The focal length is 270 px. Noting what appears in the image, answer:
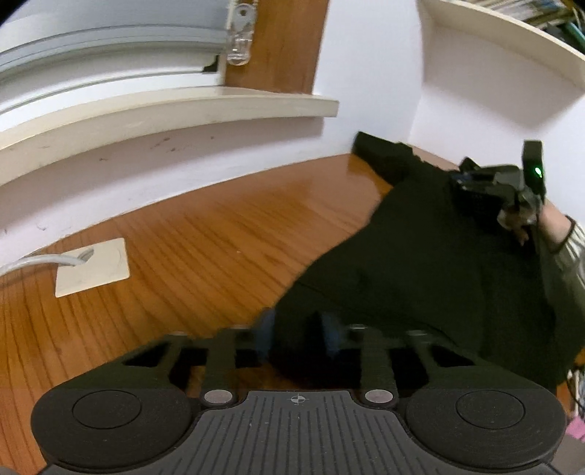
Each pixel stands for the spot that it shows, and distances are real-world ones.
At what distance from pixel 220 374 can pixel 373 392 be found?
0.041 meters

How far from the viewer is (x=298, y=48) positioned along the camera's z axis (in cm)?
28.1

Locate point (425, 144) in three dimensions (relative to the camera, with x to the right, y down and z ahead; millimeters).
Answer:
(401, -335, 762)

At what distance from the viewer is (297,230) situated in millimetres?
266

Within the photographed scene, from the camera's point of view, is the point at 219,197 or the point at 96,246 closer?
the point at 96,246

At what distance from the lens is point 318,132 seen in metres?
0.425

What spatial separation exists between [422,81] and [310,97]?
572 millimetres

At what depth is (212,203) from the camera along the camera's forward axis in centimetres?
28.2

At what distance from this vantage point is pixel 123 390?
5.5 cm

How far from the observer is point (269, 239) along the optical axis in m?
0.246

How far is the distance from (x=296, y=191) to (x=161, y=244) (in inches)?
6.99

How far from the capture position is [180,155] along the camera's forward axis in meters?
0.263

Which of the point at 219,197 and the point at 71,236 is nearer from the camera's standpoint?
the point at 71,236

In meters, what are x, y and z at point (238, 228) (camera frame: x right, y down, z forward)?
(-0.055, -0.020, 0.252)

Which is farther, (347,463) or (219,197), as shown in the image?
(219,197)

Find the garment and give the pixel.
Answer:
(421, 263)

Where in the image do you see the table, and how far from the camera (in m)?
(183,227), 0.241 m

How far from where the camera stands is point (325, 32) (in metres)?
0.322

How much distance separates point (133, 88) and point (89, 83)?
0.060 m
